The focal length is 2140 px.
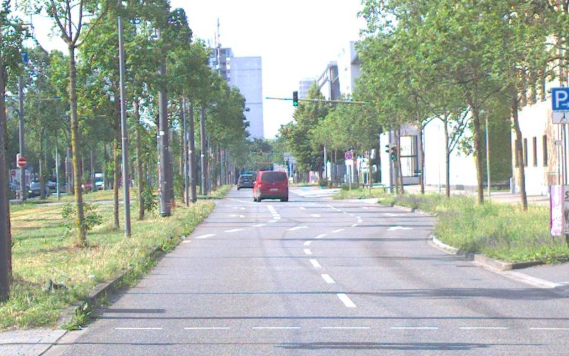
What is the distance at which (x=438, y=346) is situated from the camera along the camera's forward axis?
19722 mm

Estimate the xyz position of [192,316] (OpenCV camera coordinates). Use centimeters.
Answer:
(-103, 155, 2401)

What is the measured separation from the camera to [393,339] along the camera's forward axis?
20.6 metres

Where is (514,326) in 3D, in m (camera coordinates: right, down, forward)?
(2.43, 1.56, 22.61)

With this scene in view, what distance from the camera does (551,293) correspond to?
29186mm

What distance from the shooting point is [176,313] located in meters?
24.6

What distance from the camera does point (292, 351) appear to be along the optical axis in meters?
19.4

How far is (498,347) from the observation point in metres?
19.8

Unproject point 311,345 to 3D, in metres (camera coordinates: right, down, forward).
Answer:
(0.26, 1.55, 20.05)

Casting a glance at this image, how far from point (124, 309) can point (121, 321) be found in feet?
6.76

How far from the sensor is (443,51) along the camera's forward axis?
66.9m

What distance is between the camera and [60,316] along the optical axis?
2222cm

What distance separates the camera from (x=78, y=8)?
134 feet
